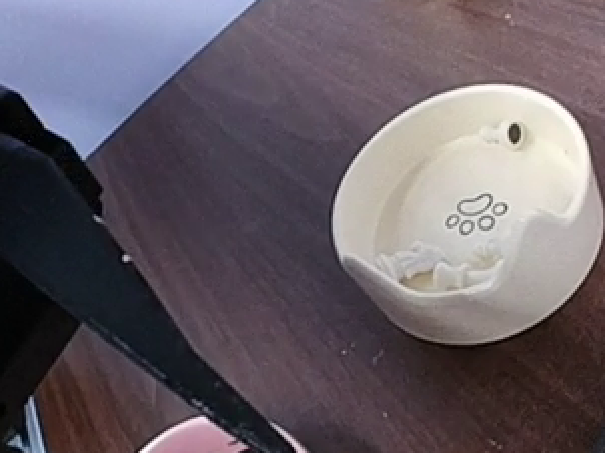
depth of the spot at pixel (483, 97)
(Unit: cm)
approx. 33.7 centimetres
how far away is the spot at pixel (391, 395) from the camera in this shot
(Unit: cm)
approx. 30.1 centimetres
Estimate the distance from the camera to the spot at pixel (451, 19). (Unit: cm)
approx. 45.1 centimetres
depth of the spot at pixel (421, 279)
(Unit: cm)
approx. 31.7 centimetres
